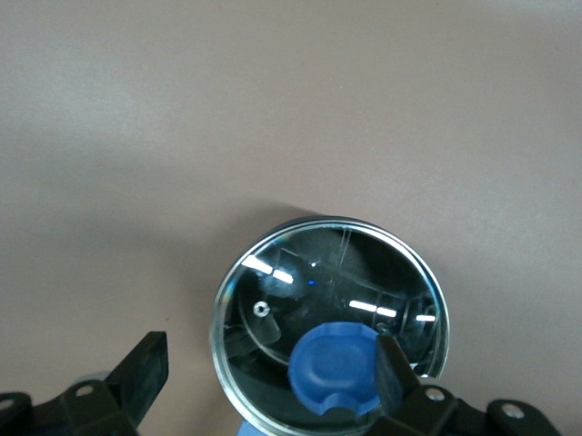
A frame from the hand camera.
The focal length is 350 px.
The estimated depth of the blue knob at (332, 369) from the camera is 20.6 cm.
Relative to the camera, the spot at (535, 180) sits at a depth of 33.1 cm.
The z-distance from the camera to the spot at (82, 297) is 33.2 cm.
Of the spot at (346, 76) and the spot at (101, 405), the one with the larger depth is the spot at (346, 76).
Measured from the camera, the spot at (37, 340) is 33.4 cm away.
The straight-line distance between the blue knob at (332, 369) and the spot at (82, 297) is 25.6 cm.
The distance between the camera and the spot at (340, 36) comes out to 31.5 cm.
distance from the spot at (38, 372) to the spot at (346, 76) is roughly 40.4 cm
